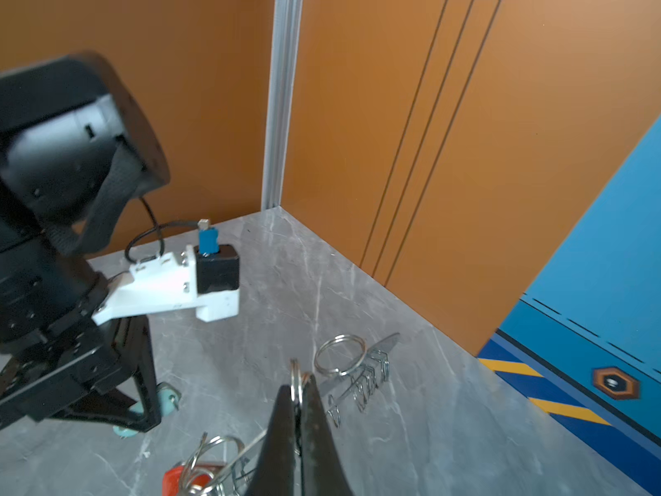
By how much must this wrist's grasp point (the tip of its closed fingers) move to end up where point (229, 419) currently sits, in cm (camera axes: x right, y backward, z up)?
(-12.5, -27.3, -16.8)

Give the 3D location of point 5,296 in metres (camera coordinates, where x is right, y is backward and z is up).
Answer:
(-0.166, -0.123, -0.024)

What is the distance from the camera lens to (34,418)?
12.8 centimetres

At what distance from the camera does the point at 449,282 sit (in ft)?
1.81

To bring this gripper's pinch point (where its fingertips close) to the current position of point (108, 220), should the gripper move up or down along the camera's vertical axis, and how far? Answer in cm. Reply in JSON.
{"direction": "up", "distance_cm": 6.1}

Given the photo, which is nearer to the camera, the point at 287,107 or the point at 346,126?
the point at 346,126

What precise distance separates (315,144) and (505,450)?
2.060 feet

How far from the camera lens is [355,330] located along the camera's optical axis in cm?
53.8

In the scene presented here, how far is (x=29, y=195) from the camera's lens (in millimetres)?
110

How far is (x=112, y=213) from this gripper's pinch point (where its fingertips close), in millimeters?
121

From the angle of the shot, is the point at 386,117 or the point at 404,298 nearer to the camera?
the point at 386,117

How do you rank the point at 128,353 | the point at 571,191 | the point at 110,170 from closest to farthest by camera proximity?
1. the point at 110,170
2. the point at 128,353
3. the point at 571,191

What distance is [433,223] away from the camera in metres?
0.54

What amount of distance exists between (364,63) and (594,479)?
69.8 cm

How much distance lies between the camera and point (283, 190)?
812 mm

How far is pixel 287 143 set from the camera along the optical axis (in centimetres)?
74.5

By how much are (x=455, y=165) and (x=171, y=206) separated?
60.1 cm

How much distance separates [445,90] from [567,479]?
54.5cm

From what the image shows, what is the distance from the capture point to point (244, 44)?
0.57m

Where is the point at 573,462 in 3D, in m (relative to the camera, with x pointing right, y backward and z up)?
(0.338, -0.449, -0.282)

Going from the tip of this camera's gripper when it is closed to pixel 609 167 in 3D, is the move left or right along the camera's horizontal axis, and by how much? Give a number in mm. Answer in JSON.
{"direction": "right", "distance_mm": 344}

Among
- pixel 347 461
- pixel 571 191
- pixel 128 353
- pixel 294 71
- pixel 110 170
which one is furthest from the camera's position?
pixel 294 71

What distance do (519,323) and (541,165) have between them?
0.758 feet

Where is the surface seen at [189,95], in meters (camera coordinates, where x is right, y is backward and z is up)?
(-0.293, -0.535, 0.295)

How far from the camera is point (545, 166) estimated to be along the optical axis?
41.2cm

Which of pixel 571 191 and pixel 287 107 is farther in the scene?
pixel 287 107

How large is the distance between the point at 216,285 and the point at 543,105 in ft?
1.50
